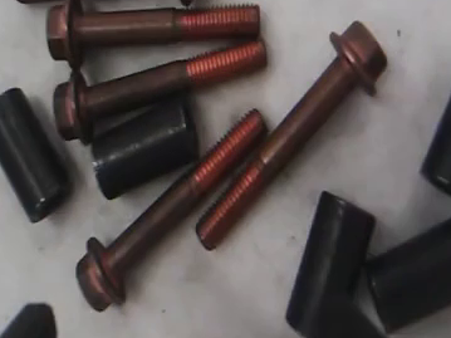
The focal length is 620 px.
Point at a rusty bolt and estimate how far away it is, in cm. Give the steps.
Location: (76, 30)
Endpoints: (47, 31), (259, 31)
Apparent size = 259 - 47 = 212 px
Physical size ≈ 6.8 cm
Distance = focal length * physical size / apparent size = 620 * 6.8 / 212 = 19.9 cm
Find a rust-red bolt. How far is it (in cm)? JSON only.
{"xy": [81, 103], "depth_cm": 19.8}
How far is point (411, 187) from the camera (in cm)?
18.7
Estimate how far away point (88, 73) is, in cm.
20.9
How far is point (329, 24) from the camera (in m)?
0.191
